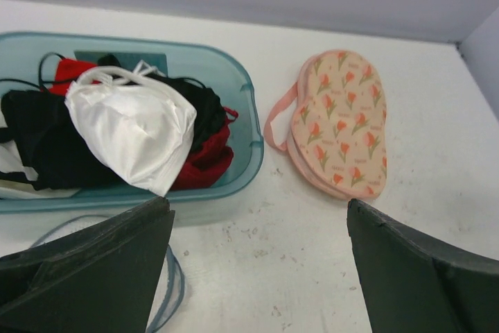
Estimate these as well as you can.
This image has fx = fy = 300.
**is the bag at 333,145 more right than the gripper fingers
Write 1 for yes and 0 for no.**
1

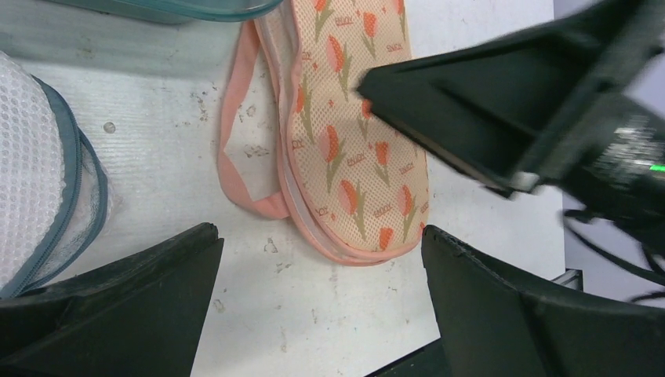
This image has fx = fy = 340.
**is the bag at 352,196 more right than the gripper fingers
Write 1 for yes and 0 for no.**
1

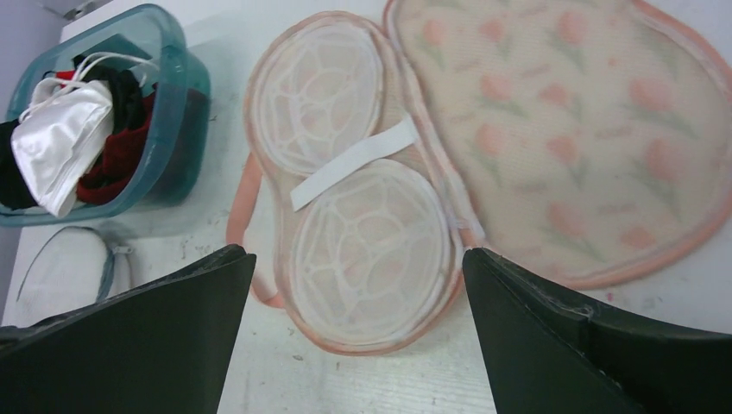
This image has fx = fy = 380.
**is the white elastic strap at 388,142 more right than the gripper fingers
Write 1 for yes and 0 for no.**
1

